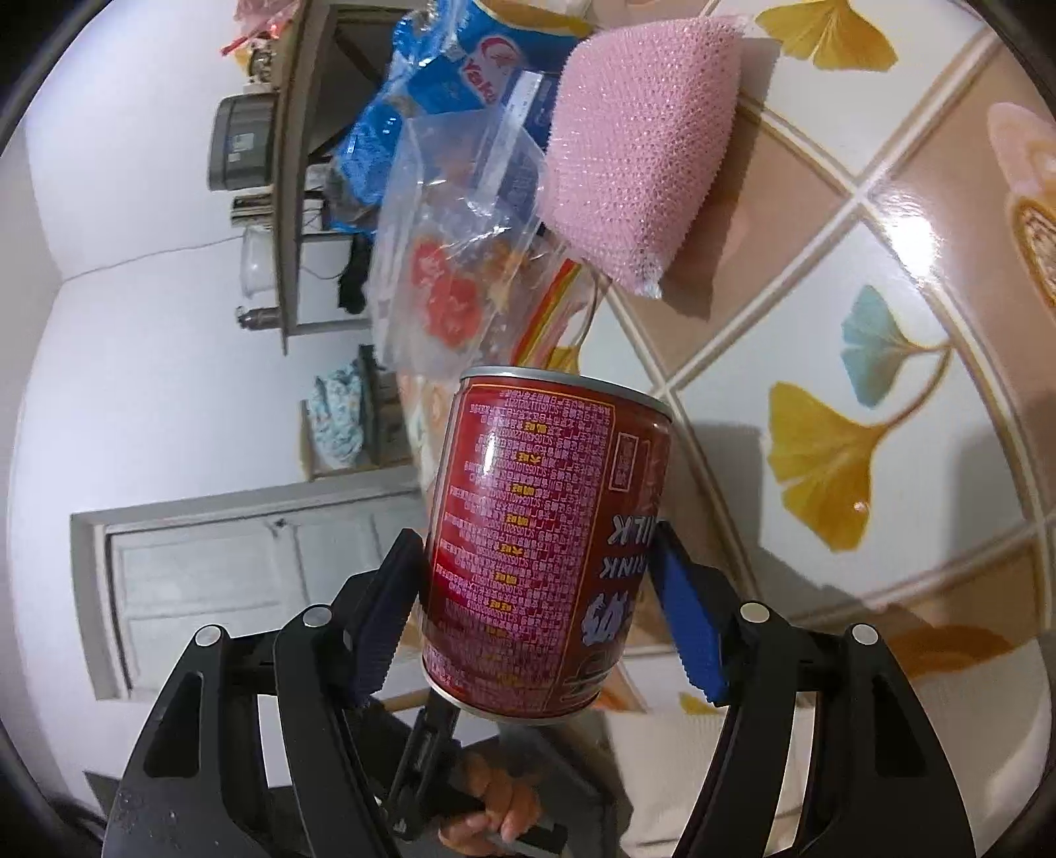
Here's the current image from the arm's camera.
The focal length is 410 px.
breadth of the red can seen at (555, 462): 5.8 cm
